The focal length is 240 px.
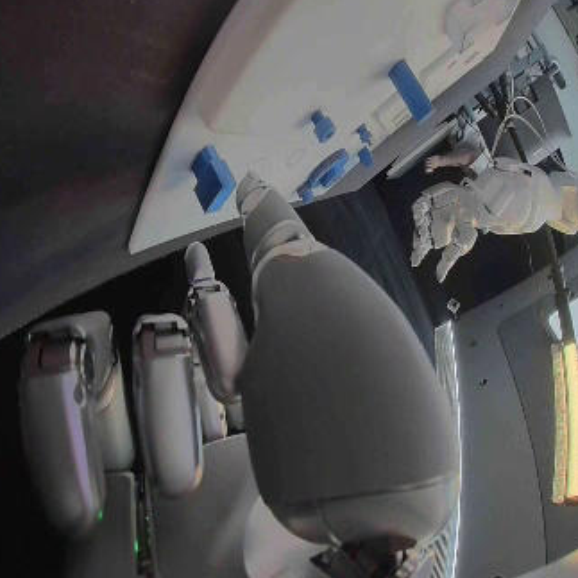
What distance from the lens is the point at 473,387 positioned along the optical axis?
1638 millimetres

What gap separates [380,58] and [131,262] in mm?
226

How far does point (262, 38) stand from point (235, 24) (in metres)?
0.013

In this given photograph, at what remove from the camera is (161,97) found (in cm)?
8.3

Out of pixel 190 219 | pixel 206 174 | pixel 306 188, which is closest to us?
pixel 206 174

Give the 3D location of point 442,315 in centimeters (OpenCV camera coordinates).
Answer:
(180.6, 24.5, 251.1)

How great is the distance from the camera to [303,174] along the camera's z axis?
278 millimetres

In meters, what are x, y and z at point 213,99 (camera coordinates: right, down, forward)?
(-0.031, -0.065, 0.088)

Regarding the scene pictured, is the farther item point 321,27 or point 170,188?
point 170,188

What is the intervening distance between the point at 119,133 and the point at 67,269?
0.095 m

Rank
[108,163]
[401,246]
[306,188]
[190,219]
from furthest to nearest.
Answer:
[401,246]
[306,188]
[190,219]
[108,163]

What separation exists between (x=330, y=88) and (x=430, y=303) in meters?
2.914

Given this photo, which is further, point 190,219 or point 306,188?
point 306,188

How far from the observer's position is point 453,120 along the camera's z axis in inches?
49.72

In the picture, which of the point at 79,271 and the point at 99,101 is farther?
the point at 79,271

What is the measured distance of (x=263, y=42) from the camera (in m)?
0.071

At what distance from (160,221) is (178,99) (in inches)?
3.31

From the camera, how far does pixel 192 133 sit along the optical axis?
0.107 m

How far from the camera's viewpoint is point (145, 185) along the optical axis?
122 millimetres

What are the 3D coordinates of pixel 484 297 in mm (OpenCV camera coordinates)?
(2296, 79, 2325)

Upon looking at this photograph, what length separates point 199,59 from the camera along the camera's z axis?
80 millimetres

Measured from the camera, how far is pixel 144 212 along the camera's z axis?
0.442 ft
